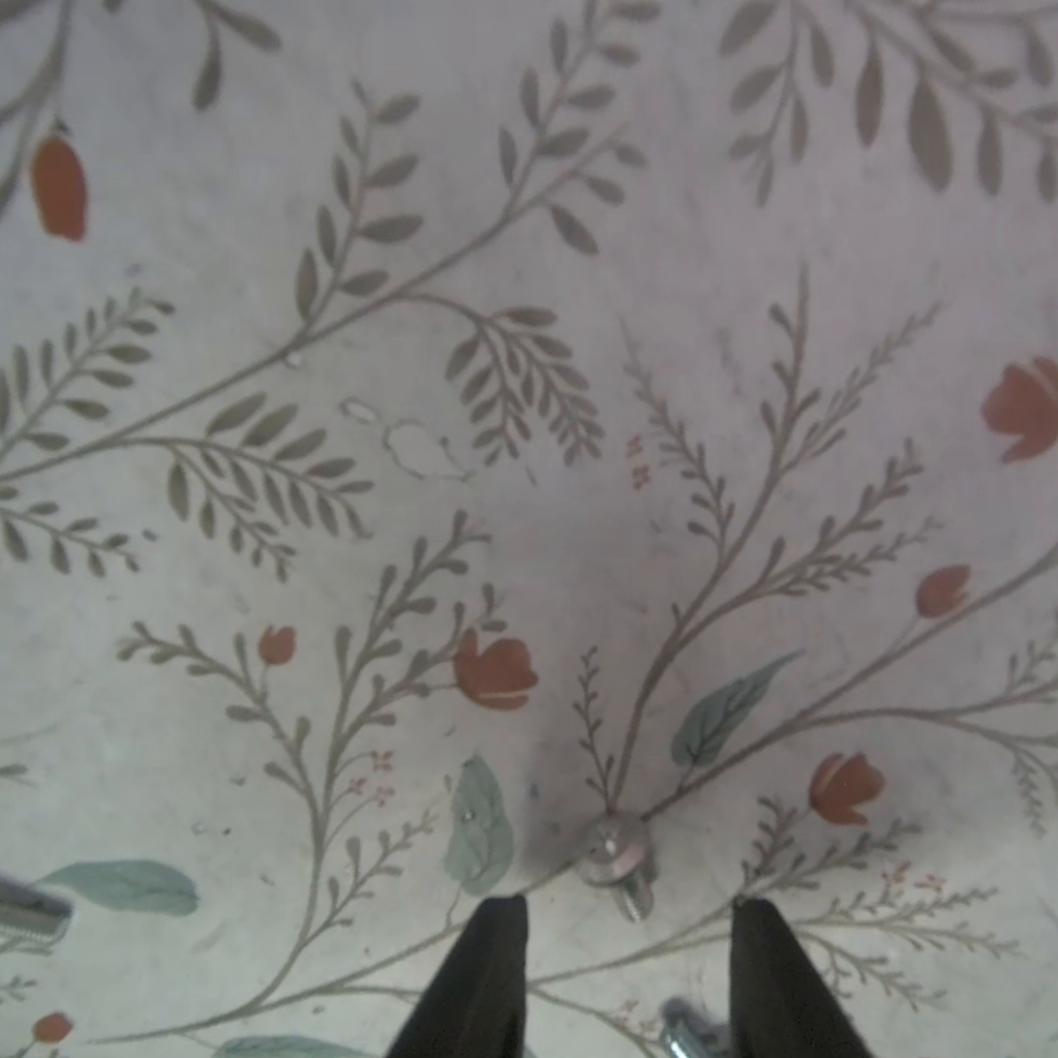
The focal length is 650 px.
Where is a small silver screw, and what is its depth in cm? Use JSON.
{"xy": [616, 864], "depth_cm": 10.6}
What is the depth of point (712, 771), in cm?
10.1
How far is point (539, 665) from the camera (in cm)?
9.7
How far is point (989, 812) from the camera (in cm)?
10.2
